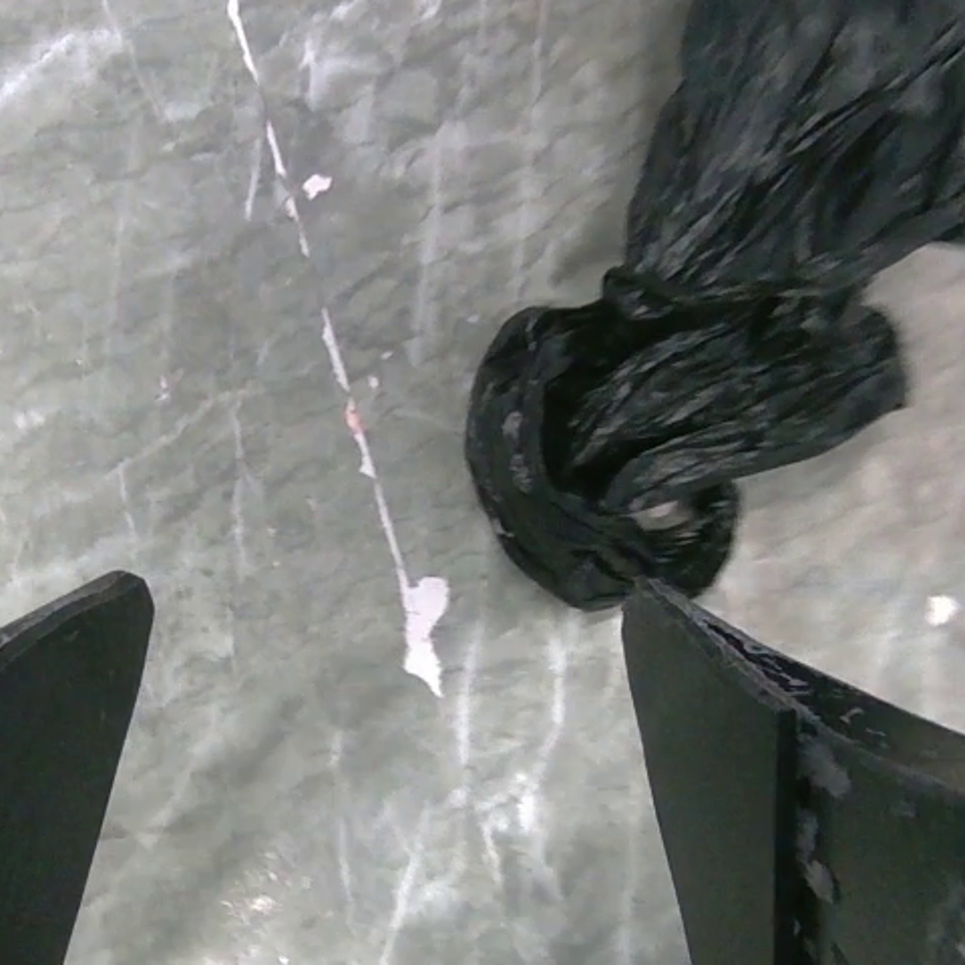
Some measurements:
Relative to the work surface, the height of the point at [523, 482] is 0.031 meters.
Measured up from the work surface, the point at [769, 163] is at 0.061 meters.
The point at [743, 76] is 0.059 meters above the work surface.
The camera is 0.246 meters above the work surface.
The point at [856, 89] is 0.068 meters above the work surface.
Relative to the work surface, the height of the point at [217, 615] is 0.000 meters.
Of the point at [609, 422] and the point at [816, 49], the point at [816, 49] is higher.
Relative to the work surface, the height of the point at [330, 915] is 0.000 meters.
